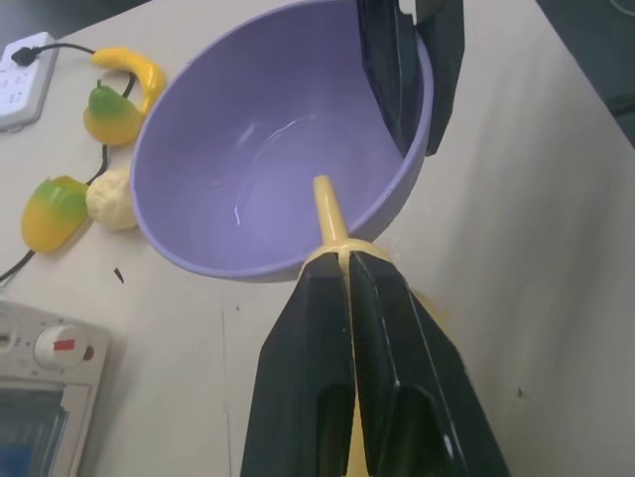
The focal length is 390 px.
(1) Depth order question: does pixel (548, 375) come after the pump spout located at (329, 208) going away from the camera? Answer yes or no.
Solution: Yes
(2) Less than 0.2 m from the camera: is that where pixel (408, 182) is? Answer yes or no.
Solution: Yes
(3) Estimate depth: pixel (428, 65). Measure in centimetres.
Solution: 12.5
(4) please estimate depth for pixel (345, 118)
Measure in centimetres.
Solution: 18.9
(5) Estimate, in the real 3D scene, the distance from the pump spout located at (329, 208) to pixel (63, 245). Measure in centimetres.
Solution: 44.8
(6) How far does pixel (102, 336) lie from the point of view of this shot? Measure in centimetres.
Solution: 34.1
